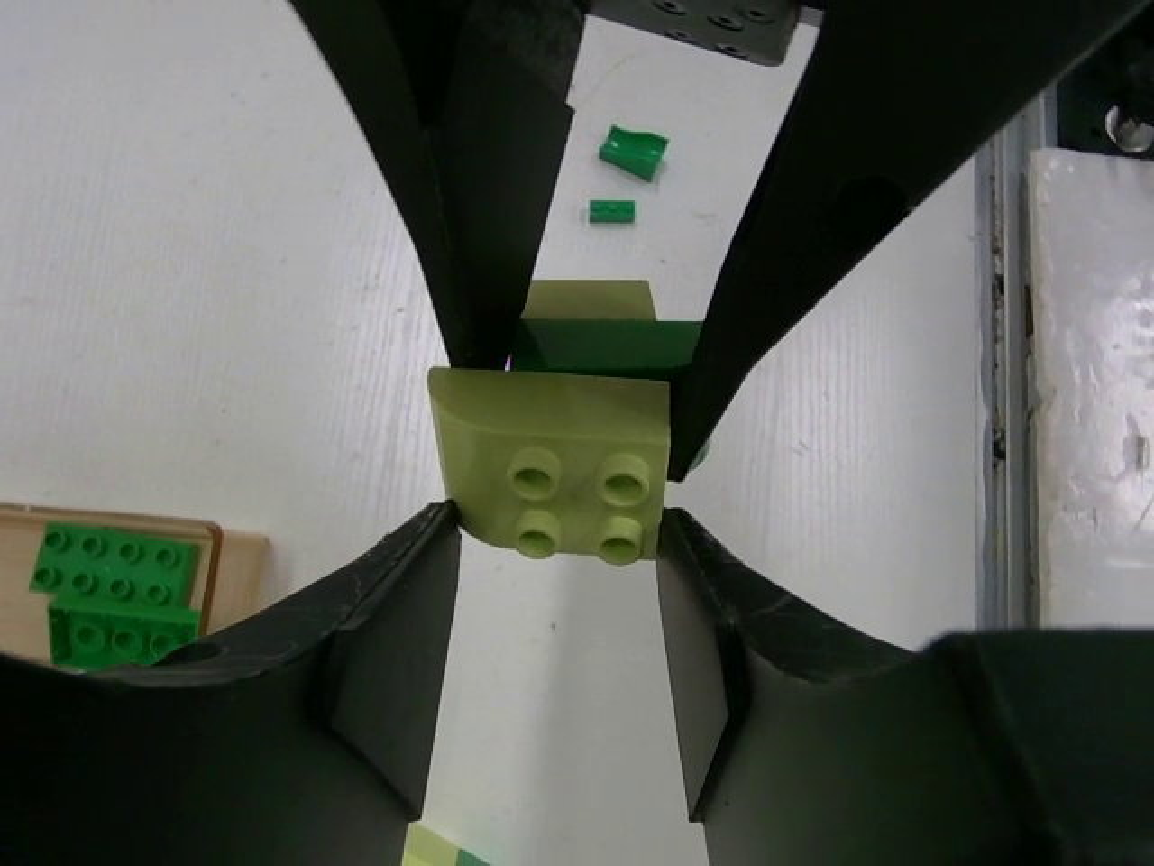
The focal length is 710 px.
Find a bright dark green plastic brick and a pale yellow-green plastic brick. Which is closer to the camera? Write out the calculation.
Bright dark green plastic brick: pixel (121, 567), depth ≈ 31.1 cm
Pale yellow-green plastic brick: pixel (554, 459), depth ≈ 12.8 cm
Comparison: 12.8 < 31.1
Answer: pale yellow-green plastic brick
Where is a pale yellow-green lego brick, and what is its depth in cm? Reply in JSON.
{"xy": [554, 298], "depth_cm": 17.0}
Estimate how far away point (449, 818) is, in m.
0.320
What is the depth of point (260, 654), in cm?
7.4
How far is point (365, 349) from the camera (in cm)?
34.8
